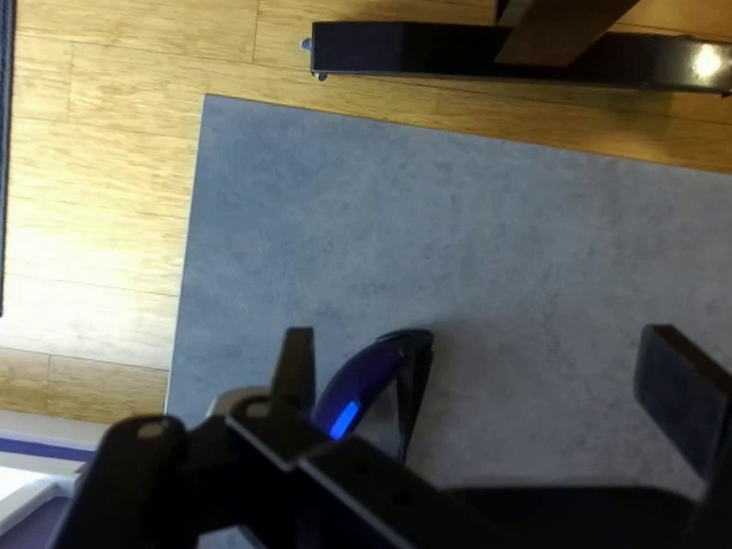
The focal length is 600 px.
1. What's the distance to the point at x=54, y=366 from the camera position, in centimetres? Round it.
111 centimetres
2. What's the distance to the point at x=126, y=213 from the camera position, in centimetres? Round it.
108 centimetres
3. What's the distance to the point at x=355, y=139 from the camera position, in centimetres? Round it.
28 centimetres
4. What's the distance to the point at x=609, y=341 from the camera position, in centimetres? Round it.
28 centimetres
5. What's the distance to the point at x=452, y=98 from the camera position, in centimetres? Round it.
104 centimetres
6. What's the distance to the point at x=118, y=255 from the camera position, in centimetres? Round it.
109 centimetres
